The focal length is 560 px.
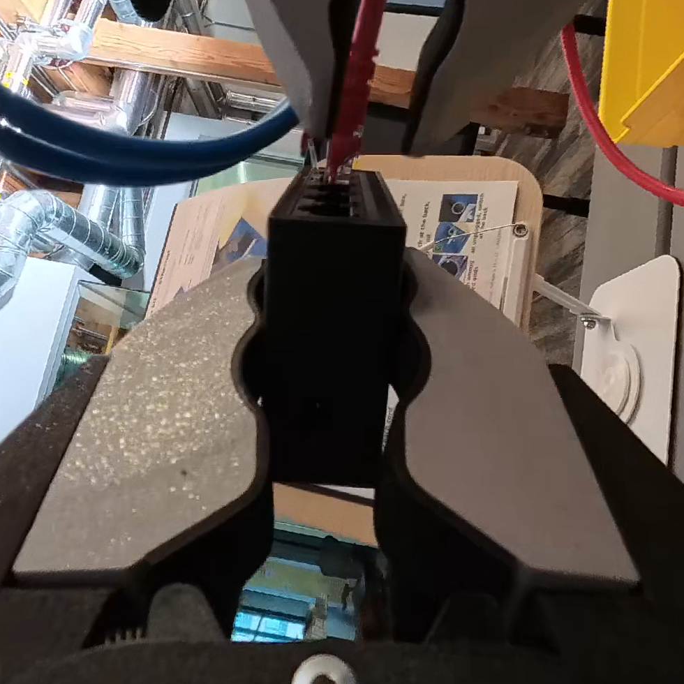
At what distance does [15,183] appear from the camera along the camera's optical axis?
11.326 feet

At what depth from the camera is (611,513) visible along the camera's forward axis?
7.2 cm

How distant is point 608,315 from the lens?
0.571 metres

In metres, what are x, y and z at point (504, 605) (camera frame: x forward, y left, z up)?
(0.067, -0.018, -0.029)

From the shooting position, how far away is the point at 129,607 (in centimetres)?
6.5

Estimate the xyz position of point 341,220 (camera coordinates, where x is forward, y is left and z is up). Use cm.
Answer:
(9.3, 0.0, 2.1)

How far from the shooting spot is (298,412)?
0.107 m

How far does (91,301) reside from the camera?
3190 millimetres

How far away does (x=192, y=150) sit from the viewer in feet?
0.389

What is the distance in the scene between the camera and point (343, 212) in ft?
0.352

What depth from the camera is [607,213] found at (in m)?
0.626

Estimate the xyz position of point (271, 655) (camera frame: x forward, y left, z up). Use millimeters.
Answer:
(54, 7, -28)
